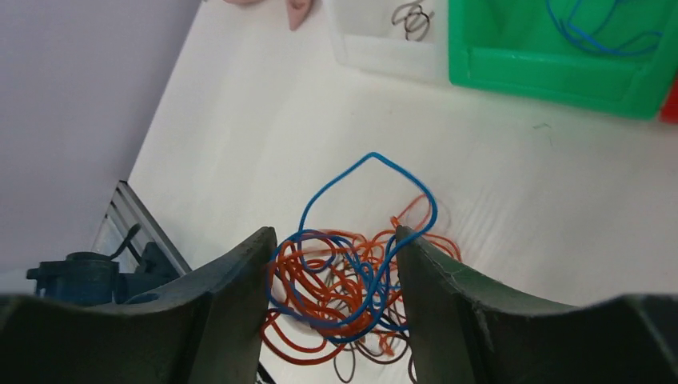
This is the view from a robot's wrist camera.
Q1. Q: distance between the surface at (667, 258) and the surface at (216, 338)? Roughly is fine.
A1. 234 mm.

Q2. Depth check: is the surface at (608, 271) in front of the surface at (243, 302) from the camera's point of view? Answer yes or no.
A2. No.

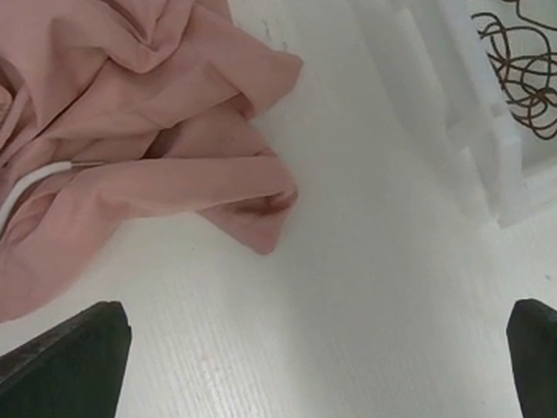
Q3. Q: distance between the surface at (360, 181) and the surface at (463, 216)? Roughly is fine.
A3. 64 mm.

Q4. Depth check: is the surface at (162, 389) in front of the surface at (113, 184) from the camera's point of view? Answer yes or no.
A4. No.

